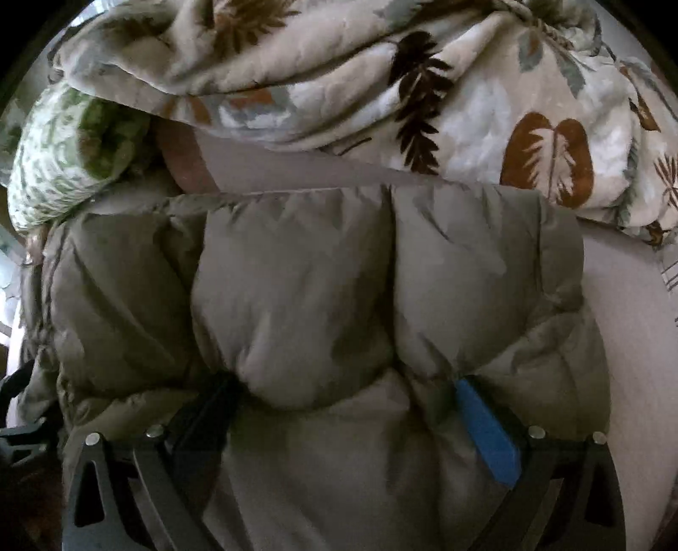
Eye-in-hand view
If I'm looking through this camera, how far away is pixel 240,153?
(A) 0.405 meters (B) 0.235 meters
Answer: B
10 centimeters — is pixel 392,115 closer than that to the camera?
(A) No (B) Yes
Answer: A
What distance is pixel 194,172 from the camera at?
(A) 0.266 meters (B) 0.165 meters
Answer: A
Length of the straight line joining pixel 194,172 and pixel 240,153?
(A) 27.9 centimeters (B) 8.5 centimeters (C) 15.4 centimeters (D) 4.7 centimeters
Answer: B
